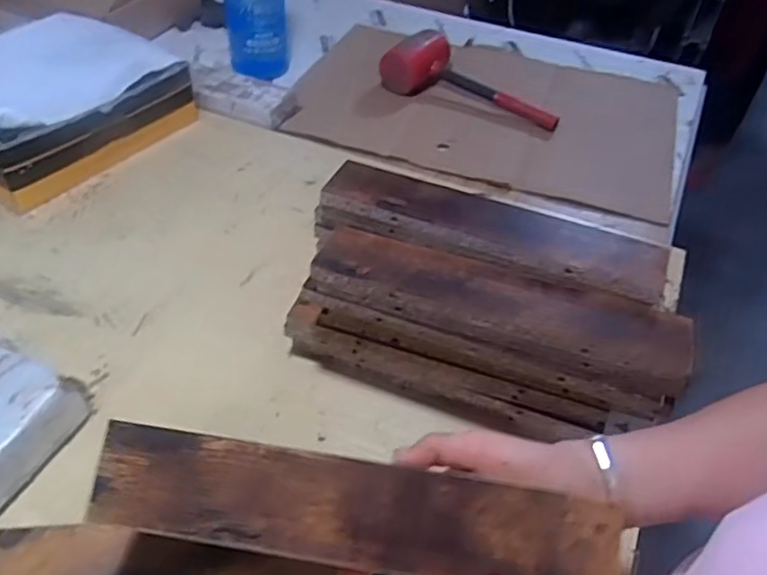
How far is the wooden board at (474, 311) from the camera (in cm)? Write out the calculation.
Edges: (317, 255), (692, 365)
Physical size ≈ 32.7 cm
Size in the image = √((692 - 317)² + (365 - 255)²) = 391 px
Focal length ≈ 640 px
Depth = focal length × physical size / size in the image = 640 × 32.7 / 391 = 53.5 cm
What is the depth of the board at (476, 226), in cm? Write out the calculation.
Edges: (322, 190), (681, 276)
Physical size ≈ 33.2 cm
Size in the image = √((681 - 322)² + (276 - 190)²) = 369 px
Depth = focal length × physical size / size in the image = 640 × 33.2 / 369 = 57.6 cm
